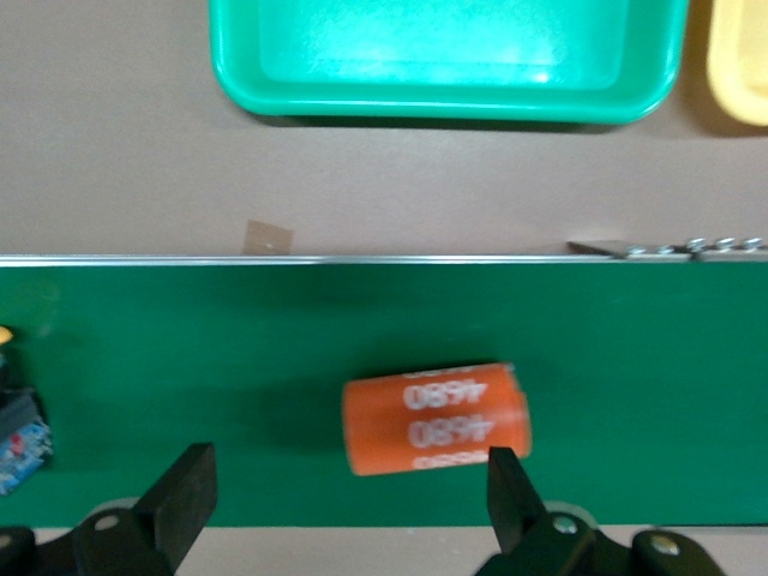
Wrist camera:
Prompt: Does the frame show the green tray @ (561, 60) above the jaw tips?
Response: yes

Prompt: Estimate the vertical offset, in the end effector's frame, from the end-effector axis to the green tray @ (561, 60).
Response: up: 0.180 m

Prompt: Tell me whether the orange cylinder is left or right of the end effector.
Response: right

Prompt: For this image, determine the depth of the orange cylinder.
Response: 0.208 m

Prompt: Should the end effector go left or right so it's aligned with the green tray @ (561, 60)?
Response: right

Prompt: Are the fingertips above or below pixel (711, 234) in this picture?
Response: below

